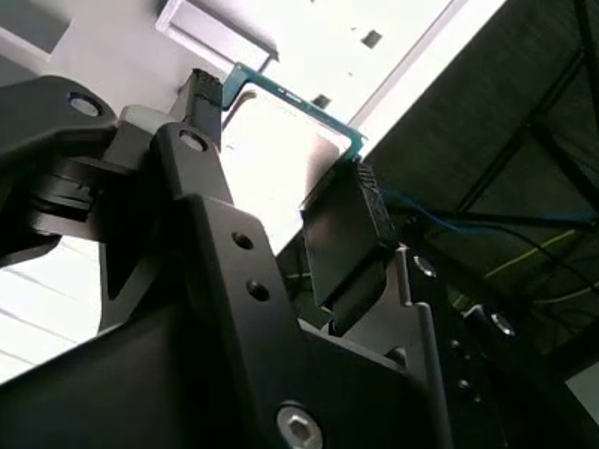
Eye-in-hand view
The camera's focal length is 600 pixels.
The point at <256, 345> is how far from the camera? Around 2.9 in.
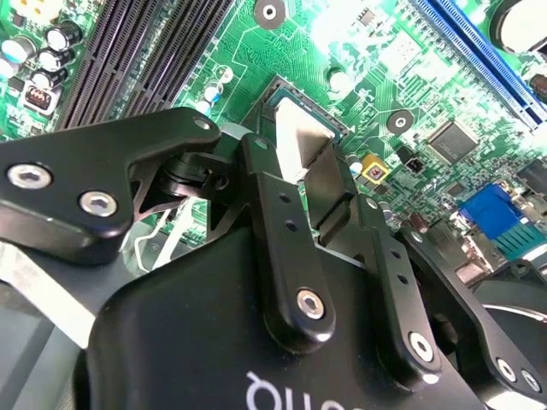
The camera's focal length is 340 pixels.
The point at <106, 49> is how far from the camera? Around 5.0 in.
